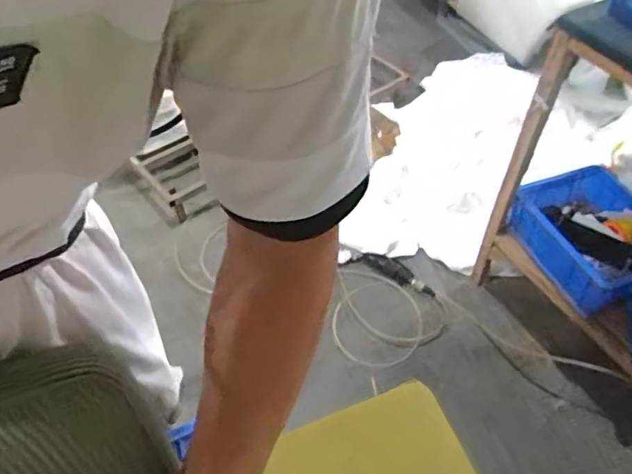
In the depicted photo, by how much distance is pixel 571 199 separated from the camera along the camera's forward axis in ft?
4.598

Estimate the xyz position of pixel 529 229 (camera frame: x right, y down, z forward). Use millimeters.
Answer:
(535, -18, 1276)

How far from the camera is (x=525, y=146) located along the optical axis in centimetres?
112.4

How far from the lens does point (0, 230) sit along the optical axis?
258 mm

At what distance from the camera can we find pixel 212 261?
64.24 inches

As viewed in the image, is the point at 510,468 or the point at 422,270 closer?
the point at 510,468

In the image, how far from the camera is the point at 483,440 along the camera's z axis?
51.51 inches

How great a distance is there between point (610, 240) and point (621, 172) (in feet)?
1.407

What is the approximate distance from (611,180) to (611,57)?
1.866 feet

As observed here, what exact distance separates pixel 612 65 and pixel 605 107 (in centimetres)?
116.5

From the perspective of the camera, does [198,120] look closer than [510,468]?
Yes

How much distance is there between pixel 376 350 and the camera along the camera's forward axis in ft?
4.822

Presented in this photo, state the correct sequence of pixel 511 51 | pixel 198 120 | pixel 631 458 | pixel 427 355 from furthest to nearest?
pixel 511 51, pixel 427 355, pixel 631 458, pixel 198 120

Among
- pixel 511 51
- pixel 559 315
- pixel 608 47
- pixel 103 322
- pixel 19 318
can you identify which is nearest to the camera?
pixel 19 318

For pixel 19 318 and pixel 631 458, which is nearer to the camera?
pixel 19 318

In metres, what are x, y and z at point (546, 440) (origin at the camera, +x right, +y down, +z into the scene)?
(0.561, 0.493, 1.228)

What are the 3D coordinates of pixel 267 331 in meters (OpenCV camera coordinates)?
(-0.029, 0.058, 0.320)

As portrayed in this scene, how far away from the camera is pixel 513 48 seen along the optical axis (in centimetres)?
216.4

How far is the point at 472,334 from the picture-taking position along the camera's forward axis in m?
1.469

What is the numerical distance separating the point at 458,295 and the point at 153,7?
4.834ft

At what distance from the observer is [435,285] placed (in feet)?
5.112

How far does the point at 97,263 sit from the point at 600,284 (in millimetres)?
1078

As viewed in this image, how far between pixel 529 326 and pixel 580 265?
328 millimetres
